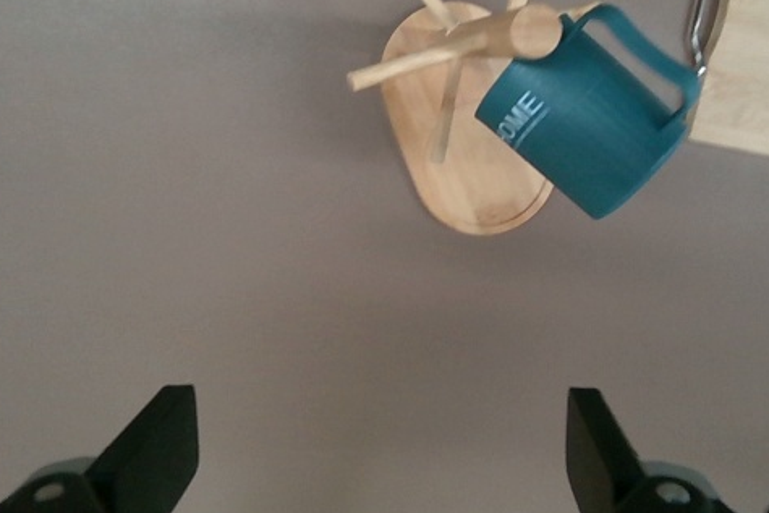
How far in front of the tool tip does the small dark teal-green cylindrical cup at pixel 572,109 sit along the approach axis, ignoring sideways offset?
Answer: 17.8 centimeters
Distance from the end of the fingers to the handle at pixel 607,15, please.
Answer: 25.1 centimeters
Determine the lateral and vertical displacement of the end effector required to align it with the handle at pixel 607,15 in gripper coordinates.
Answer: right: 10.9 centimeters, up: 13.8 centimeters
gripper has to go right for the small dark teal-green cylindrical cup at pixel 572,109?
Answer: yep
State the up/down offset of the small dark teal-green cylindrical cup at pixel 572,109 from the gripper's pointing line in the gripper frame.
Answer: up: 8.9 centimeters
